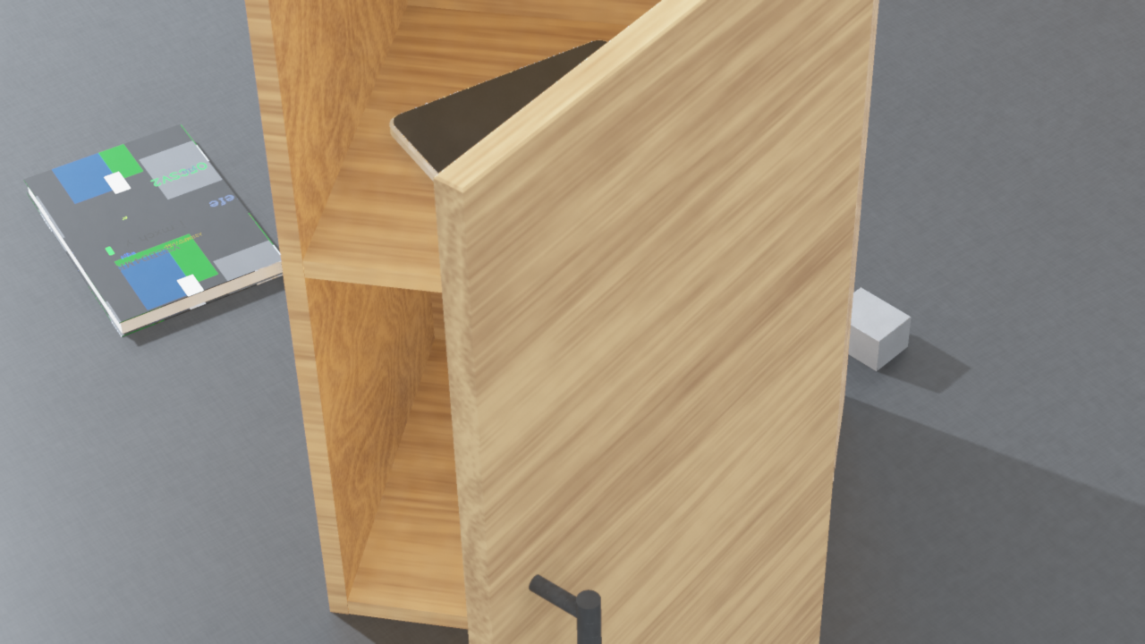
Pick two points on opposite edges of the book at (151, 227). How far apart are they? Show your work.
True span ≈ 13.0 cm
Opposite edges: (69, 259), (235, 195)
Span in the image = √((235 - 69)² + (259 - 195)²) = 178 px
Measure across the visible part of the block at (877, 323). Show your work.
True span ≈ 4.3 cm
Opposite edges: (857, 358), (889, 304)
Span in the image = √((889 - 857)² + (358 - 304)²) = 63 px
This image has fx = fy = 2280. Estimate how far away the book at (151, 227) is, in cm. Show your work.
Depth = focal length · true span / span in the image = 2280 · 13.0 / 178 = 166.5 cm
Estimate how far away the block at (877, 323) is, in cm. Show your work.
Depth = focal length · true span / span in the image = 2280 · 4.3 / 63 = 155.6 cm
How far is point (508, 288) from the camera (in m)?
0.867
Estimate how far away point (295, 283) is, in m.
1.218
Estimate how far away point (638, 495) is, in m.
1.040
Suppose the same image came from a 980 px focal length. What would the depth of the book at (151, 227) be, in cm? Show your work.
Depth = focal length · true span / span in the image = 980 · 13.0 / 178 = 71.6 cm
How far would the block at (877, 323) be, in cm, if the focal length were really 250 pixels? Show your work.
Depth = focal length · true span / span in the image = 250 · 4.3 / 63 = 17.1 cm
